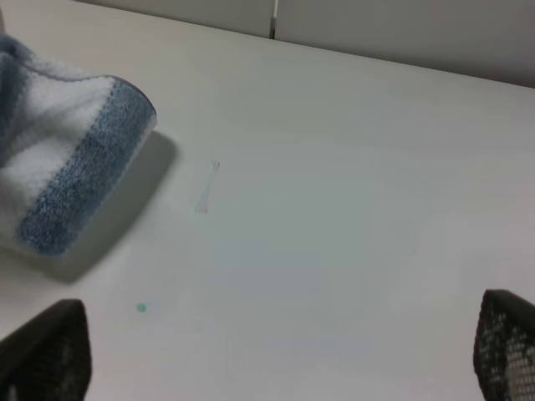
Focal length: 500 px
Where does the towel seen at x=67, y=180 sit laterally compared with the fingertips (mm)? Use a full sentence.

With respect to the gripper tips, the lateral displacement of the towel seen at x=67, y=180 is 157 mm left.

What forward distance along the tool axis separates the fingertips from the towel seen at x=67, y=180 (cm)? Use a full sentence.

Looking down the gripper's axis, the fingertips are behind the towel seen at x=67, y=180 by 27.4 cm.

